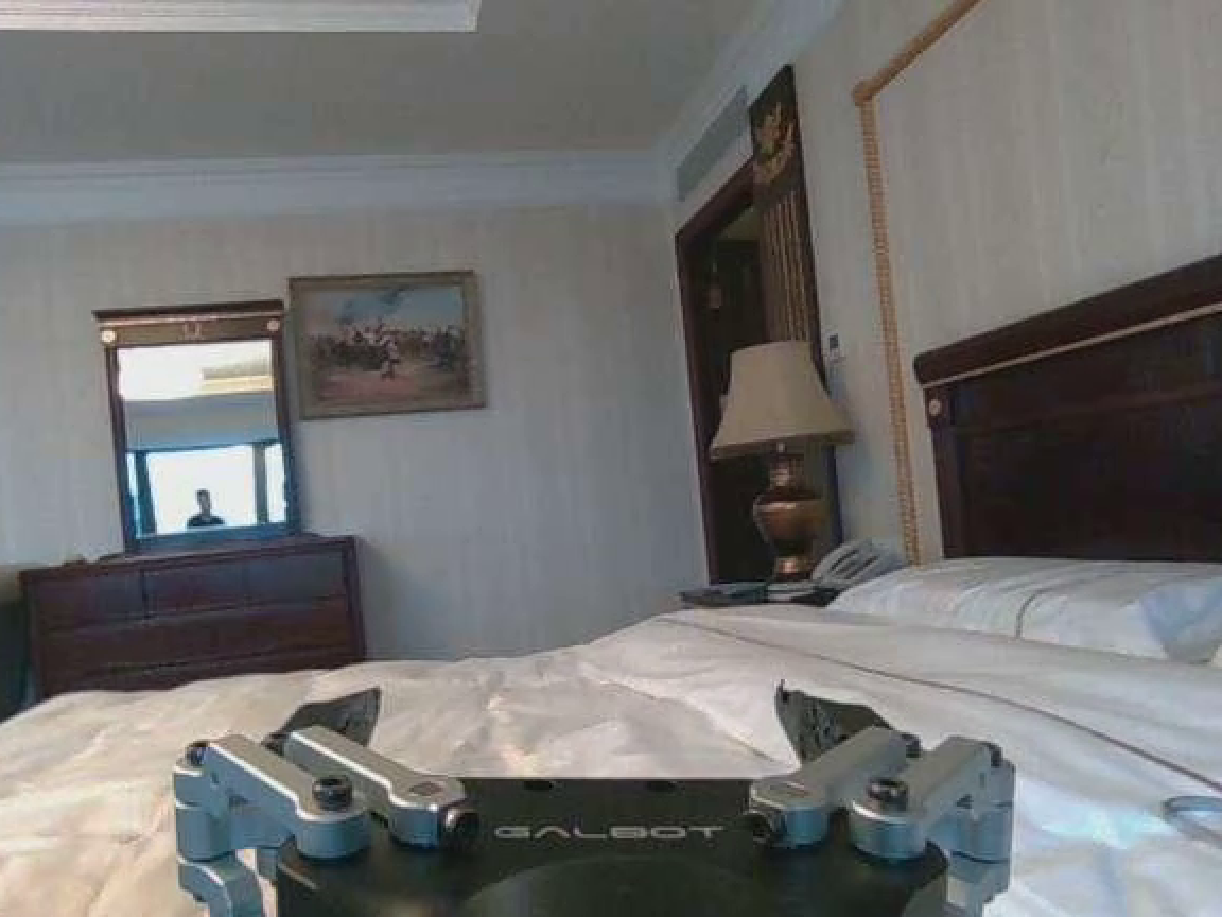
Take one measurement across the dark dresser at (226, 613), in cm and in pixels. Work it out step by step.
True size ≈ 114.0 cm
Edges: (28, 635), (359, 599)
Apparent size = √((359 - 28)² + (635 - 599)²) = 333 px
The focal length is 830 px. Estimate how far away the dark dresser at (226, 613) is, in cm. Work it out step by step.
Depth = focal length · true size / apparent size = 830 · 114.0 / 333 = 284.1 cm
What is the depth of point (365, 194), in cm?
357.9
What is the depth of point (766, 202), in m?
2.891
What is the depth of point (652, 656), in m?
1.296
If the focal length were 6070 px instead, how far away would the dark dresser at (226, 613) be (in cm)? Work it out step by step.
Depth = focal length · true size / apparent size = 6070 · 114.0 / 333 = 2078.0 cm
